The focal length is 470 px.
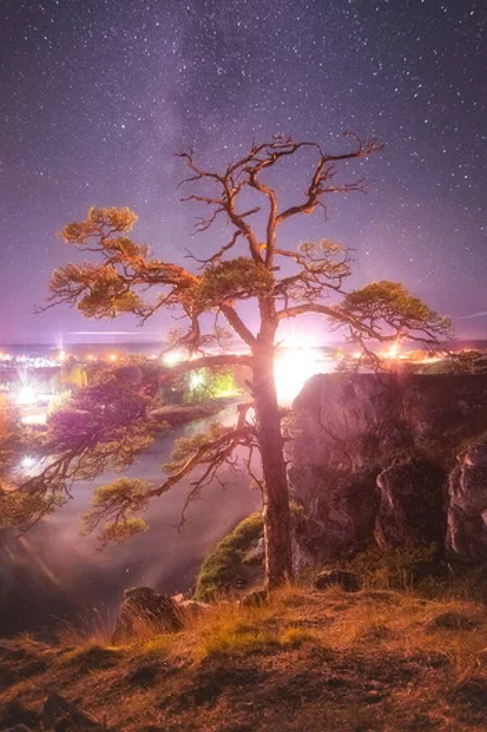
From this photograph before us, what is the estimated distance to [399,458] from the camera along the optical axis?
12.9 metres

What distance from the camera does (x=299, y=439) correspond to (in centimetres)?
1764

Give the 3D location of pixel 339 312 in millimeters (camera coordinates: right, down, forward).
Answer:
(2095, -1183, 10234)

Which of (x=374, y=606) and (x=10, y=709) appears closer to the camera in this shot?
(x=10, y=709)

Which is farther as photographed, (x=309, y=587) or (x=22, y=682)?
(x=309, y=587)

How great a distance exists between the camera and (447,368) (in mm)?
15272

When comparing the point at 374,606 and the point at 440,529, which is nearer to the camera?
the point at 374,606

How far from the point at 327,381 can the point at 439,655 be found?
12283 millimetres

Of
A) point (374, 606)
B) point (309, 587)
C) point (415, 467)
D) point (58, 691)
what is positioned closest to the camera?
point (58, 691)

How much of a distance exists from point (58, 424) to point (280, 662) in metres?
5.70

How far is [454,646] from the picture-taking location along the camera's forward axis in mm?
5570

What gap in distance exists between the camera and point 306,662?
5.64m

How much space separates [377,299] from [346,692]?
22.6 feet

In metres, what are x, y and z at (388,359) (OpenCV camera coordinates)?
(3.50, -0.17, 11.39)

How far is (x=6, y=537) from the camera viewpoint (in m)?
24.6

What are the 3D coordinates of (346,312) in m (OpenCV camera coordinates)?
(2.22, -1.17, 10.13)

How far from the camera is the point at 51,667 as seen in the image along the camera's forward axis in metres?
6.85

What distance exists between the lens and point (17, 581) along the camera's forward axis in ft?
67.4

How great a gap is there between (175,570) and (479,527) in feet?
47.5

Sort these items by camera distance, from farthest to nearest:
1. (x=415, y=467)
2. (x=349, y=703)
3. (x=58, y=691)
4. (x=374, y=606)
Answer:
(x=415, y=467) > (x=374, y=606) > (x=58, y=691) > (x=349, y=703)

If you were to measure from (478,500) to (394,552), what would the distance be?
2680 mm

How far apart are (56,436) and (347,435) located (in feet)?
32.3

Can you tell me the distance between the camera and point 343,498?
1443 centimetres
